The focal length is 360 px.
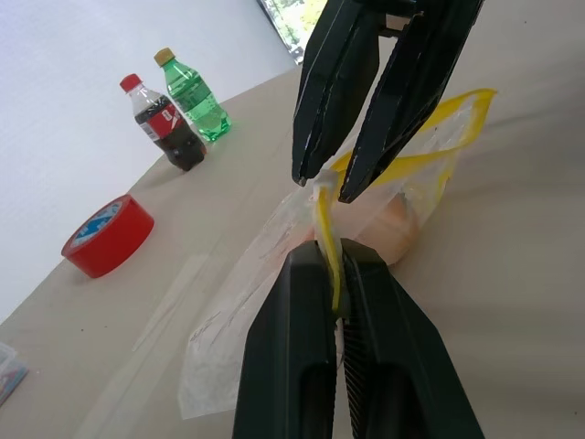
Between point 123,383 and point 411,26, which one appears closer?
point 411,26

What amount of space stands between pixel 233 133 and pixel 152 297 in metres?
0.344

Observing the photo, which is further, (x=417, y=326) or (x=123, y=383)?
(x=123, y=383)

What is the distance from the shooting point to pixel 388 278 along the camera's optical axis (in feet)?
0.241

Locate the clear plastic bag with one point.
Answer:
[275,265]

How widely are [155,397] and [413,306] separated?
21.9 centimetres

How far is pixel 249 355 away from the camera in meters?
0.064

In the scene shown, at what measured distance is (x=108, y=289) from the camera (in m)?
0.413

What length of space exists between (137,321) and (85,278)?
0.221 meters

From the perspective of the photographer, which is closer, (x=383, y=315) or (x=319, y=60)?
(x=383, y=315)

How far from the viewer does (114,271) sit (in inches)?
17.54

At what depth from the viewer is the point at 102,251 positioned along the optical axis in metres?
0.442

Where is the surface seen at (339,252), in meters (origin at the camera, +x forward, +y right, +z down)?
(0.085, 0.011, 0.007)

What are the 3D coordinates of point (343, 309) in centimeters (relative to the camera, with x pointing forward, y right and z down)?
(7.5, 1.0, 1.8)

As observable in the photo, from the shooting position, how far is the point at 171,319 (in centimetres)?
29.0

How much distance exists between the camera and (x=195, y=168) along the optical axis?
57.1cm

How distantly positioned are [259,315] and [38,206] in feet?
2.706

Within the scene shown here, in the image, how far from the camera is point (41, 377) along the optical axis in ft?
1.119
